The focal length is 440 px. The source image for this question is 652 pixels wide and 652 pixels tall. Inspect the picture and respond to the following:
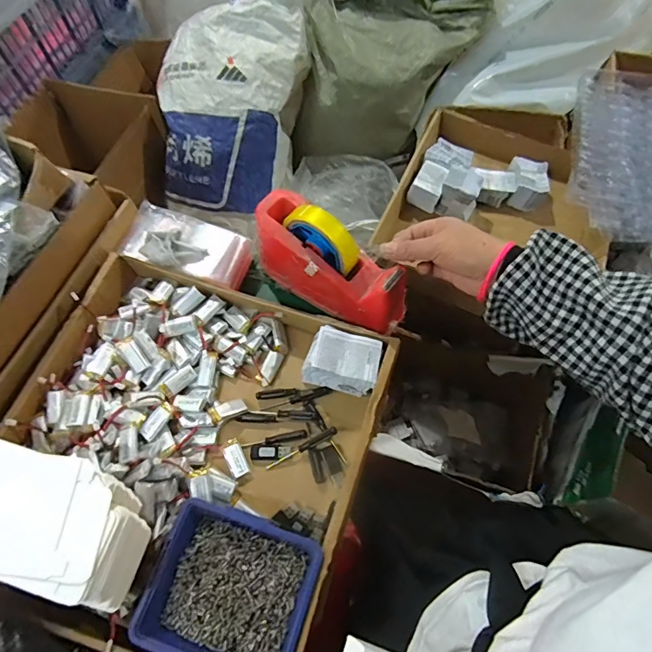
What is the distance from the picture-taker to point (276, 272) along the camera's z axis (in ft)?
1.846

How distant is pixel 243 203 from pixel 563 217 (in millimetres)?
785

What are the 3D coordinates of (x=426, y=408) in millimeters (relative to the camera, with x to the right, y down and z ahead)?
(269, 223, 1175)

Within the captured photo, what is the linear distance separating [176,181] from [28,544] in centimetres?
101.3

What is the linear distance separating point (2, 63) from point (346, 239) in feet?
3.821

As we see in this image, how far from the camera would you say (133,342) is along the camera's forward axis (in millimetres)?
500

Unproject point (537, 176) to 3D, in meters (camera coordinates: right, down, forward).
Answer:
(0.386, -0.271, 0.796)

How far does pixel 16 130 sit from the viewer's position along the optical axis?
113.9 cm

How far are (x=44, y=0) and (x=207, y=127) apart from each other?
56.7 centimetres

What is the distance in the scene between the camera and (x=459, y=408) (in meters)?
1.018

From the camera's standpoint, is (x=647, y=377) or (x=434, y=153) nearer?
(x=647, y=377)

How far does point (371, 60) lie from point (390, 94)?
0.328 feet

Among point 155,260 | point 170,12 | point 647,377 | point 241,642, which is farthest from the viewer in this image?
point 170,12

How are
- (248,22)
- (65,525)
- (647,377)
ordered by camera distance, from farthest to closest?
(248,22), (65,525), (647,377)

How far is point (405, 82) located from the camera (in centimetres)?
113.1

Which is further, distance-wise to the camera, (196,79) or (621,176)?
(196,79)

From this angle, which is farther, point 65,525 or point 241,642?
point 241,642

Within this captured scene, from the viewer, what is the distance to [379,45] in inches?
41.80

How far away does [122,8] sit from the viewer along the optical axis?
4.532ft

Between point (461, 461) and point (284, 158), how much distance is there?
960mm

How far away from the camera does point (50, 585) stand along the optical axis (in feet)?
1.090

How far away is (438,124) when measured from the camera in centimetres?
86.4

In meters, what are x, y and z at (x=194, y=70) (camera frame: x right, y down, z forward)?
(-0.328, -0.639, 1.093)
